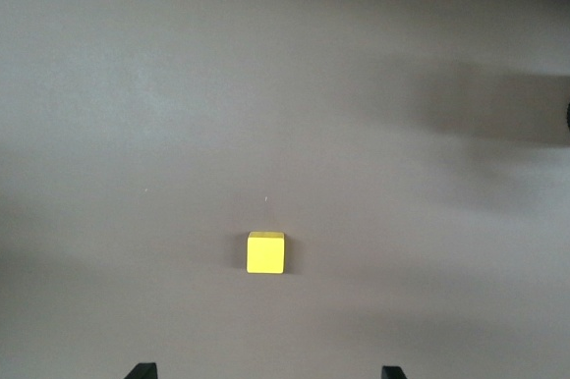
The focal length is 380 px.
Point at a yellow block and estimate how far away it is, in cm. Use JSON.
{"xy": [266, 245], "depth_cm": 51.5}
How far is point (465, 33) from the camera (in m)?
0.51
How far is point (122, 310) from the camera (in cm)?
58.1
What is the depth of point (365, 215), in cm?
55.7
